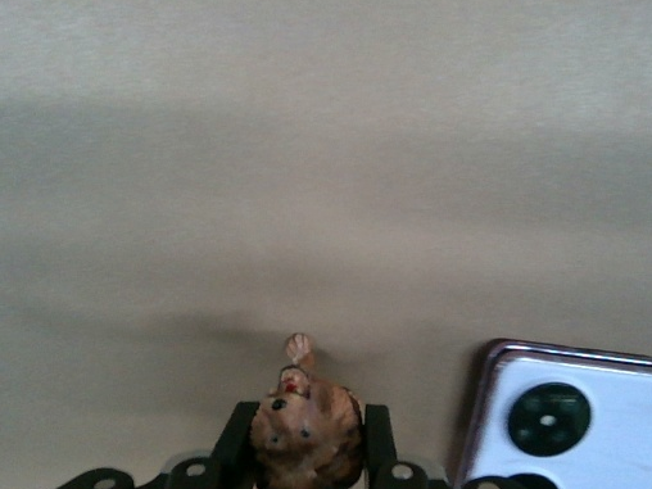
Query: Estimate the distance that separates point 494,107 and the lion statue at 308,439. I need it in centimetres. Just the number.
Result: 11.9
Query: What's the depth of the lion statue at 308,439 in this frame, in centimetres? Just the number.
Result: 12.1
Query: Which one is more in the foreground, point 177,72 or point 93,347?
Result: point 177,72
